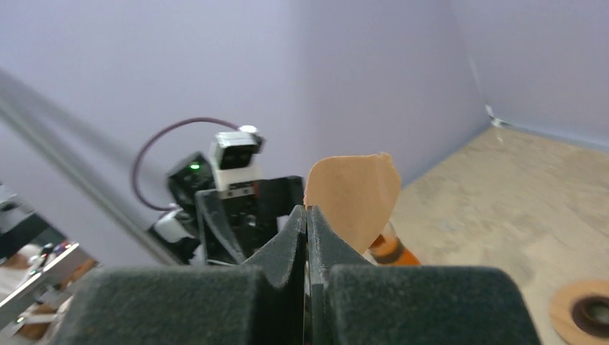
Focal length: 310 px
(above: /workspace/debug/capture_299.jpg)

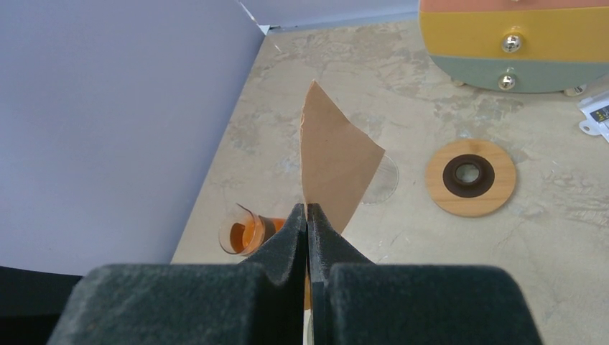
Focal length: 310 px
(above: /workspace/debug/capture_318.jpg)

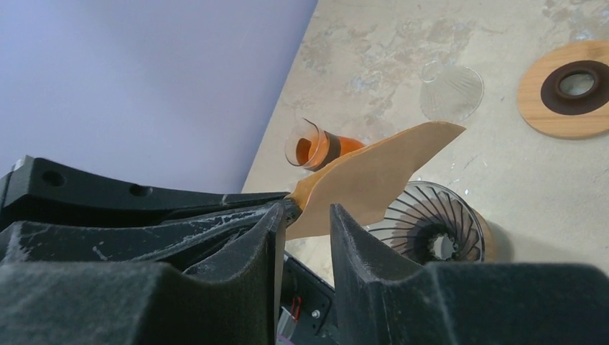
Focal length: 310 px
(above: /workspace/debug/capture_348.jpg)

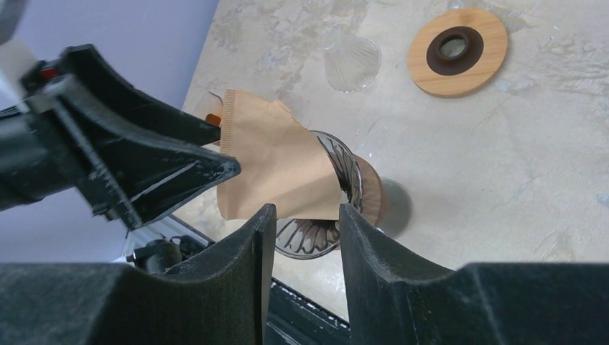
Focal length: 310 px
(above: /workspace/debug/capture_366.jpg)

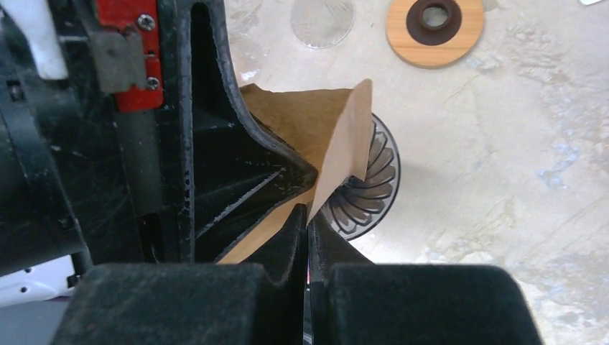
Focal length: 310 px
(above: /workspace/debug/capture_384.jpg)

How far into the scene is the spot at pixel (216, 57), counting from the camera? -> 70 mm
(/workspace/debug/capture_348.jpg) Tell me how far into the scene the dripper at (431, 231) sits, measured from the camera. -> 320 mm
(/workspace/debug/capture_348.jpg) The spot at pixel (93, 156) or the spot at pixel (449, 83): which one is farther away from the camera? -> the spot at pixel (93, 156)
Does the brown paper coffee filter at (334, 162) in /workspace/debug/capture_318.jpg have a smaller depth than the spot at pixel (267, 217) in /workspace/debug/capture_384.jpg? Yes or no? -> yes
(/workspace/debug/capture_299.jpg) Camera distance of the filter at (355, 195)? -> 170 mm
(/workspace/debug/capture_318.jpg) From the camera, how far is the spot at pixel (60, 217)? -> 540 mm
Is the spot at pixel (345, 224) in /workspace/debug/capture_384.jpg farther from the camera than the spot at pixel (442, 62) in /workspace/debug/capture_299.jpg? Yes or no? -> no
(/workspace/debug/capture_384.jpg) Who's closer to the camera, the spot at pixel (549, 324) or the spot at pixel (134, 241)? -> the spot at pixel (134, 241)
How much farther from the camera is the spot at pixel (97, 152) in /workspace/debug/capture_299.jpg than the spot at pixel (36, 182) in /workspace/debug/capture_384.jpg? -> 698 mm
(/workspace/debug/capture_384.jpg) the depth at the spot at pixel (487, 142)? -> 394 mm
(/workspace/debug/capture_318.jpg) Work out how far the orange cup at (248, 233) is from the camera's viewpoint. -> 487 mm
